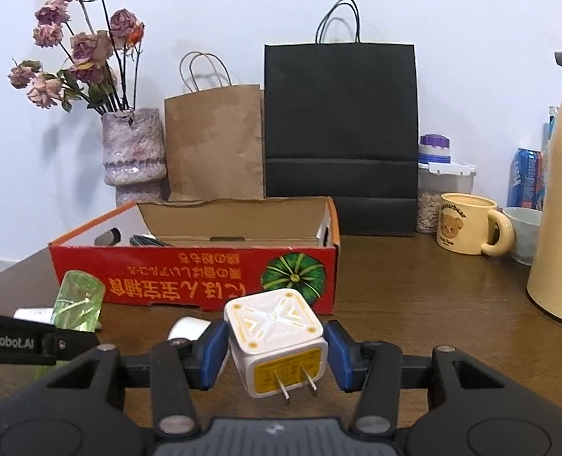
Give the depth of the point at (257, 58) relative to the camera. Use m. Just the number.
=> 0.609
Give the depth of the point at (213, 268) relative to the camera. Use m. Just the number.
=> 0.307
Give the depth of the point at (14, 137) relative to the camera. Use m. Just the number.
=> 0.760
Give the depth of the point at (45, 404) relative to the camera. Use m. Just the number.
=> 0.049
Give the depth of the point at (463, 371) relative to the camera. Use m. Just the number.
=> 0.075
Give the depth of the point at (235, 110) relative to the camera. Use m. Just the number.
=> 0.591
